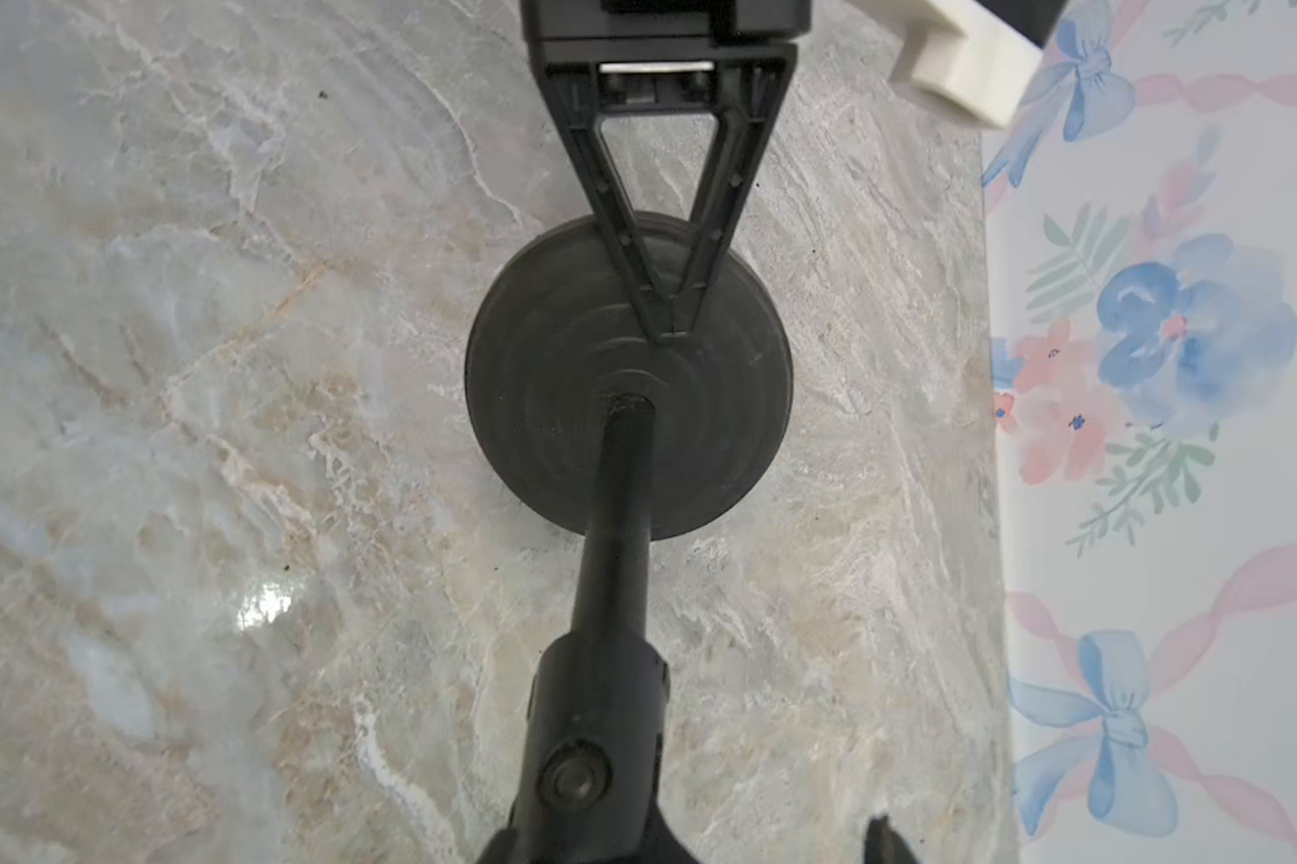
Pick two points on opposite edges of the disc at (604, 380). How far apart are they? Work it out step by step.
Actual size ≈ 10.7 cm
Edge pixels: (468, 346), (786, 426)
Size in the image = √((786 - 468)² + (426 - 346)²) = 328 px
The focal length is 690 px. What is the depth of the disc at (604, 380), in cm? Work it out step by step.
Depth = focal length · actual size / size in the image = 690 · 10.7 / 328 = 22.5 cm
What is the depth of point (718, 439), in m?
0.236
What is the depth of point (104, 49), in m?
0.229
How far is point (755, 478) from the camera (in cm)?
24.8
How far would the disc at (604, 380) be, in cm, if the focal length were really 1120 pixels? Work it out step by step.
Depth = focal length · actual size / size in the image = 1120 · 10.7 / 328 = 36.5 cm
